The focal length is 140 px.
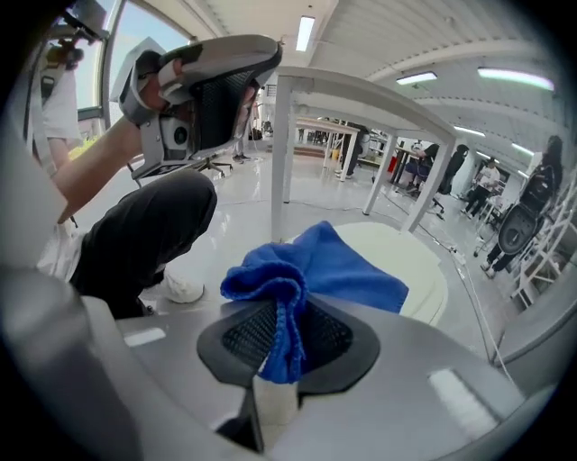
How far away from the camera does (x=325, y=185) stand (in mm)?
1630

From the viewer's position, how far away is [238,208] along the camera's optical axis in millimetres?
1030

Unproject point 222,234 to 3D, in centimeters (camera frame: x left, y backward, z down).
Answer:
(42.5, -78.0, 4.2)

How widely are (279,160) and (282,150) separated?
3.9 cm

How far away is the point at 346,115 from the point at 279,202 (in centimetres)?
74.8

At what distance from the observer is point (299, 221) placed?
0.933 meters

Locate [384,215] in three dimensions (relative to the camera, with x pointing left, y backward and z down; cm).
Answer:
(-88.4, -115.6, -11.5)

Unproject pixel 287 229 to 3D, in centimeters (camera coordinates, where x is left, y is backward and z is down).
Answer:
(2.9, -85.9, 0.9)

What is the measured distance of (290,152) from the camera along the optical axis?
894 millimetres

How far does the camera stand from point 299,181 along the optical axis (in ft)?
5.440

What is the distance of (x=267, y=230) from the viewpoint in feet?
2.744

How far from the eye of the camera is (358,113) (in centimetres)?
62.8

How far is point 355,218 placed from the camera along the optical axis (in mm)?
1051

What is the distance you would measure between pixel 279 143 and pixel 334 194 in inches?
42.60

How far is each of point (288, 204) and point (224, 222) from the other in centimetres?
52.0

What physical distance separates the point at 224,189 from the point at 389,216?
168.0 centimetres

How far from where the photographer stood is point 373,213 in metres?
1.156

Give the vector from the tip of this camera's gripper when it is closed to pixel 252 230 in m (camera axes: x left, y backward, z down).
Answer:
(0.236, -0.726, -0.038)

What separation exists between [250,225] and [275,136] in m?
0.579
